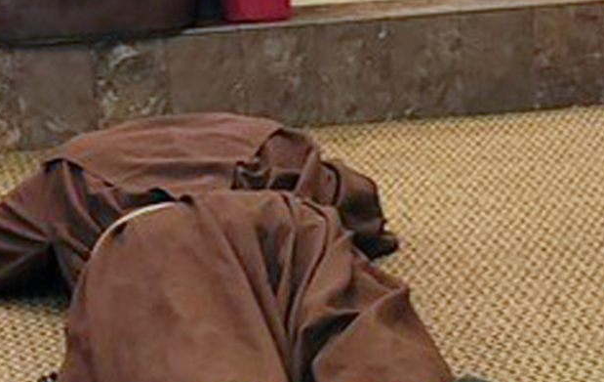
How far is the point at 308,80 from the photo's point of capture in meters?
3.70

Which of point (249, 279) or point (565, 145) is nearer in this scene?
point (249, 279)

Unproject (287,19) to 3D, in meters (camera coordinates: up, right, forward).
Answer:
(0.32, -0.03, 3.69)

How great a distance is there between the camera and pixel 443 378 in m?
2.21

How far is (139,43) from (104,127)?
17cm

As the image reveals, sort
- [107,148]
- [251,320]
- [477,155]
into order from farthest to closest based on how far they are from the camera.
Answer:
1. [477,155]
2. [107,148]
3. [251,320]

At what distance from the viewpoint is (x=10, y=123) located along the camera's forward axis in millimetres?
3620

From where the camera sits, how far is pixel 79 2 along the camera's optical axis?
11.7 ft

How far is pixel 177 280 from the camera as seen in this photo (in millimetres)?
2265

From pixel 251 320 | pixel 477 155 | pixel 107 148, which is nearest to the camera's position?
pixel 251 320

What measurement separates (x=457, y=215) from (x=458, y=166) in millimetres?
291

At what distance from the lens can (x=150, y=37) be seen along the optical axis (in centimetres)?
363

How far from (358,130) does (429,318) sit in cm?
102

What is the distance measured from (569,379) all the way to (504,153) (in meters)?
1.05

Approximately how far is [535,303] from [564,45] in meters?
1.10

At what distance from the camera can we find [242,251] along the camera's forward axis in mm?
2363

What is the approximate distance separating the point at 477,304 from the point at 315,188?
11.1 inches

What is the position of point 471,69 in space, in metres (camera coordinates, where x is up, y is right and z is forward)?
(0.23, 0.32, 3.73)

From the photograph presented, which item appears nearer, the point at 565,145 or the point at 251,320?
the point at 251,320

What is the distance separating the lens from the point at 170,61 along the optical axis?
3633 millimetres

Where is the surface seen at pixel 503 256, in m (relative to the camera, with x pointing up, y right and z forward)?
(-0.10, 0.30, 2.94)

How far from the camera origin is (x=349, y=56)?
3689 mm
